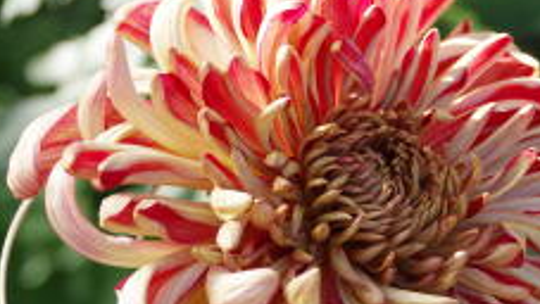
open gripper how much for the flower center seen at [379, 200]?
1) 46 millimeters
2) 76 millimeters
1
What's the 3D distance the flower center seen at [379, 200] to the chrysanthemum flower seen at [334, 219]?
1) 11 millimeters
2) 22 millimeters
1
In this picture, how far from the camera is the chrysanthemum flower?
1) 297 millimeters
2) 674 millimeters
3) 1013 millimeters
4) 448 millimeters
4
